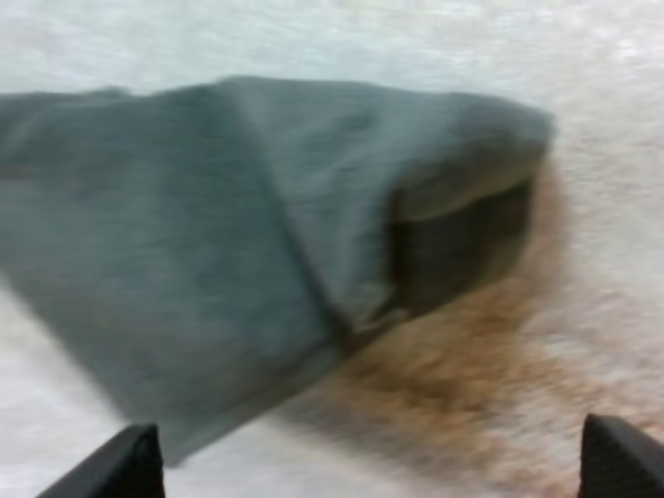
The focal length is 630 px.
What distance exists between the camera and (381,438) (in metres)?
0.294

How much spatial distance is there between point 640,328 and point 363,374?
0.414 ft

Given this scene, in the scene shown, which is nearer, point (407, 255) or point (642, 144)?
point (407, 255)

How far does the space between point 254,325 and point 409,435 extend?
12.5 centimetres

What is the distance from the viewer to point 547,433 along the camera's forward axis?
28.7 centimetres

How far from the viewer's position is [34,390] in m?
0.310

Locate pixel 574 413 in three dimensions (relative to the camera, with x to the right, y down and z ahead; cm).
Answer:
(10.6, 7.0, 28.6)

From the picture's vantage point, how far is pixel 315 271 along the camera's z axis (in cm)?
20.1

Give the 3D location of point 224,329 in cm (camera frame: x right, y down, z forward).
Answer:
(-3.6, 2.2, 20.1)

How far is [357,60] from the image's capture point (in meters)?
0.303

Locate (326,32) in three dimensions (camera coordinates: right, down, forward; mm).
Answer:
(-6, -109, 305)

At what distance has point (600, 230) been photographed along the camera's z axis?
290mm

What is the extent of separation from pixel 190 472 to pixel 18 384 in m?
0.095

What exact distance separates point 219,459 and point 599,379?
0.179m

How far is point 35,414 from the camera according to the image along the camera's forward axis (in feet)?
1.015

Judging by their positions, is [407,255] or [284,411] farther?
[284,411]

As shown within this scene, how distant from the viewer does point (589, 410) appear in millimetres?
286

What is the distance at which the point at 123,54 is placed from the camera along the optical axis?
313 mm

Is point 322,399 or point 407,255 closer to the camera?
point 407,255

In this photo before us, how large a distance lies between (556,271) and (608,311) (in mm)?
29

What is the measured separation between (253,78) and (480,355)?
0.556 feet
